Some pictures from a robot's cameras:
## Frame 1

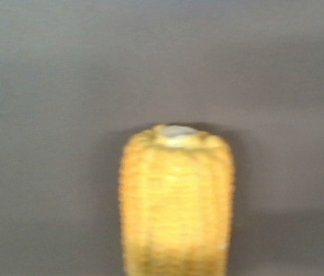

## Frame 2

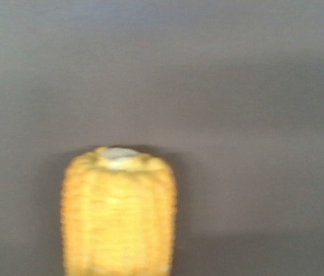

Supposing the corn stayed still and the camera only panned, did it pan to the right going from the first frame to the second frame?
Yes
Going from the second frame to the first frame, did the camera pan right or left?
Left
